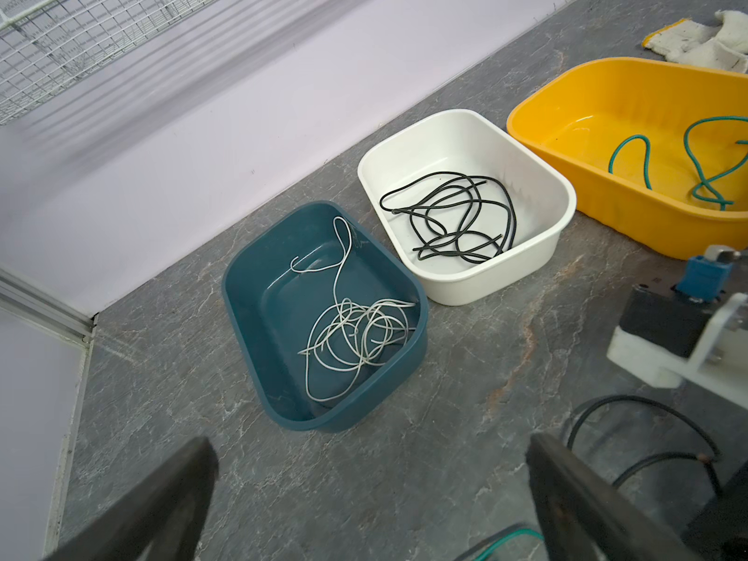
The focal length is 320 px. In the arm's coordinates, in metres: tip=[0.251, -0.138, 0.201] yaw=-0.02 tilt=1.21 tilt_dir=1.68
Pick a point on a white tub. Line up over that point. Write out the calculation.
White tub: at (453, 141)
Going straight down, the gripper lands at: (445, 524)
Gap right in the picture ≈ 0.086 m
Gap up in the picture ≈ 0.390 m
Picture right, in the arm's axes = (cos(yaw), sin(yaw)) = (cos(-0.02), sin(-0.02)) = (1.000, -0.020)
Picture up, in the arm's axes = (-sin(yaw), cos(yaw)) = (0.020, 1.000)
Move = gap right · picture right + gap up · picture up = 0.086 · (1.000, -0.020) + 0.390 · (0.020, 1.000) = (0.094, 0.388) m
Goal = tip + move = (0.251, -0.138) + (0.094, 0.388) = (0.345, 0.250) m
Distance to move = √(0.094² + 0.388²) = 0.399 m
Lined up already (within 0.02 m)? 0.399 ≥ 0.02, so no
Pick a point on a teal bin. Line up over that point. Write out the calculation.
Teal bin: at (276, 300)
Going straight down, the gripper lands at: (445, 524)
Gap right in the picture ≈ -0.177 m
Gap up in the picture ≈ 0.226 m
Picture right, in the arm's axes = (cos(yaw), sin(yaw)) = (cos(-0.02), sin(-0.02)) = (1.000, -0.020)
Picture up, in the arm's axes = (-sin(yaw), cos(yaw)) = (0.020, 1.000)
Move = gap right · picture right + gap up · picture up = -0.177 · (1.000, -0.020) + 0.226 · (0.020, 1.000) = (-0.172, 0.230) m
Goal = tip + move = (0.251, -0.138) + (-0.172, 0.230) = (0.079, 0.092) m
Distance to move = √((-0.172)² + 0.230²) = 0.287 m
Lined up already (within 0.02 m)? 0.287 ≥ 0.02, so no
